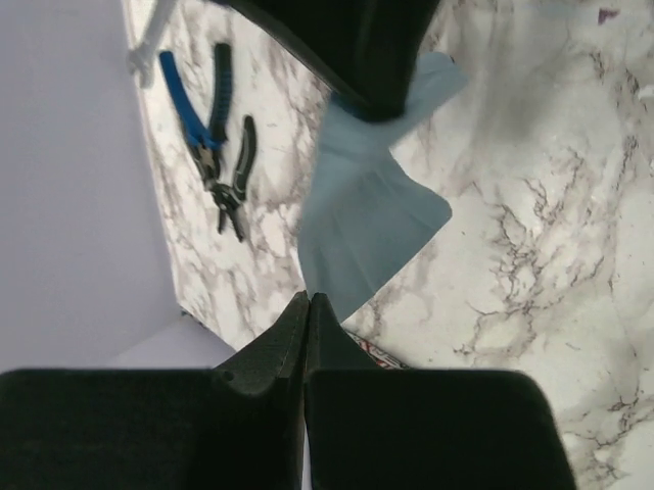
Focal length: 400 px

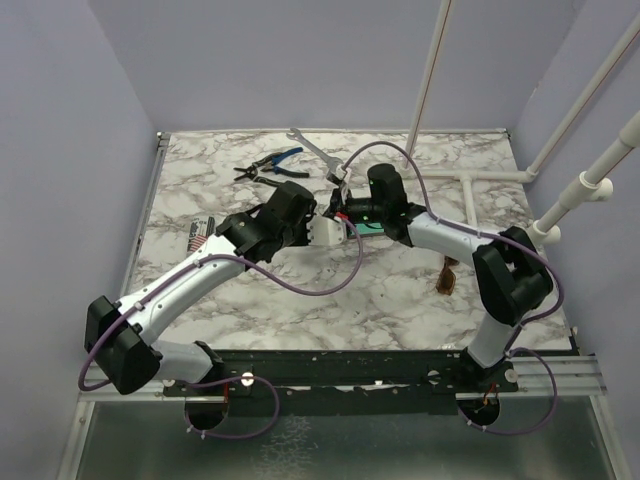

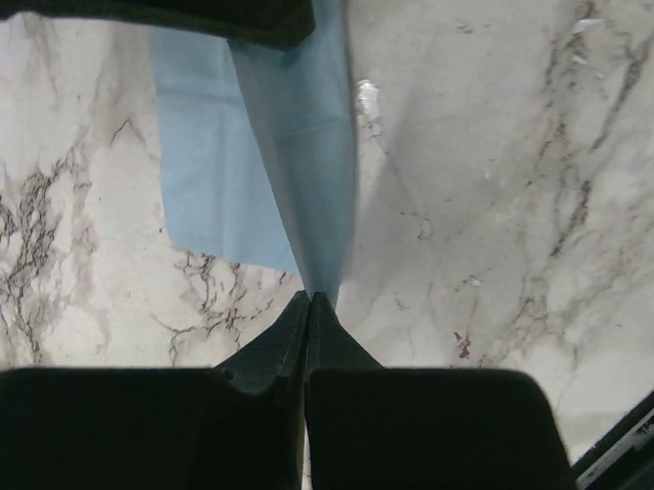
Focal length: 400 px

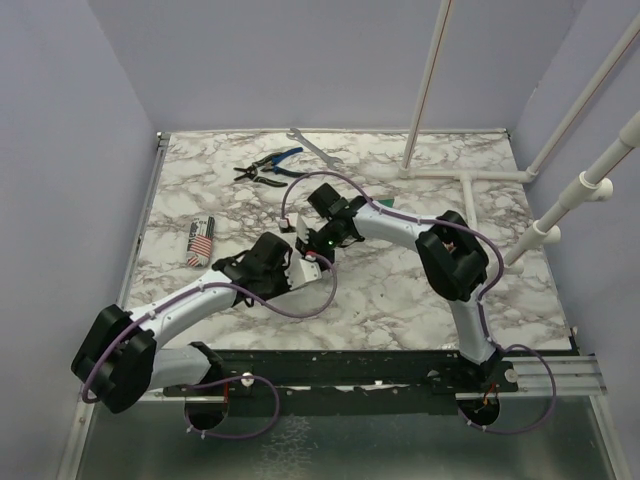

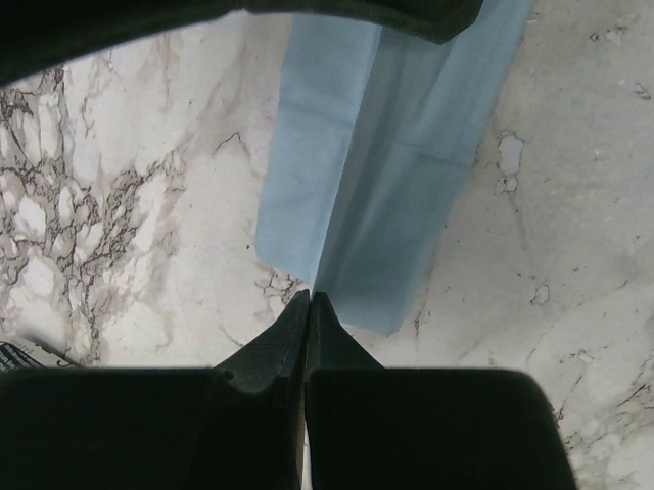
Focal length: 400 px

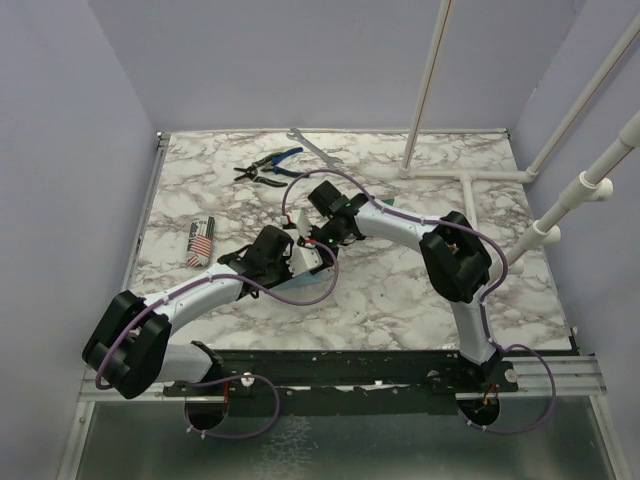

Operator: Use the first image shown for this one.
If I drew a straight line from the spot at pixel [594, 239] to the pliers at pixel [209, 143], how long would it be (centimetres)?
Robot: about 37.3 centimetres
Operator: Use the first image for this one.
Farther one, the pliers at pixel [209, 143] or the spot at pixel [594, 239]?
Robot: the pliers at pixel [209, 143]
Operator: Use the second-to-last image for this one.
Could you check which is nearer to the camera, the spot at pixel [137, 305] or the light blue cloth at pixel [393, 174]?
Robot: the light blue cloth at pixel [393, 174]
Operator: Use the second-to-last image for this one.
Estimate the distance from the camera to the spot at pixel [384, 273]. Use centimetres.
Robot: about 16.5 centimetres
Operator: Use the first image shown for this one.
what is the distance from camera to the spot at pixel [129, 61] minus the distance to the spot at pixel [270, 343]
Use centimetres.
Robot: about 41.4 centimetres
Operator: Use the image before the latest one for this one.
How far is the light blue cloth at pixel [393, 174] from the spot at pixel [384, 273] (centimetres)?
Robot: about 4.1 centimetres
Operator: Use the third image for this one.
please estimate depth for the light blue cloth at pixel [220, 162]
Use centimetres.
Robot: about 17.1 centimetres
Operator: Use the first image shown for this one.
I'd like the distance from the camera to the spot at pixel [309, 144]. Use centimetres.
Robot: about 37.7 centimetres
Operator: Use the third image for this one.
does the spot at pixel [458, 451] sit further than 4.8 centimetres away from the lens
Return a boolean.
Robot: false
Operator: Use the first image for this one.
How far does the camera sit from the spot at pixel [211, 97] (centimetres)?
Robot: about 44.2 centimetres
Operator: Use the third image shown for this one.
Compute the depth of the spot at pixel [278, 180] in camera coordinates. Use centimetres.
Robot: about 16.6 centimetres
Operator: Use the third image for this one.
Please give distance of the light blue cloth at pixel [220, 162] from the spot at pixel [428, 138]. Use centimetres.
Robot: about 8.6 centimetres
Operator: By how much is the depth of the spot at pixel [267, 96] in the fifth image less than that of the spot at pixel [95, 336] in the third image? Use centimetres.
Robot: 8.1 centimetres
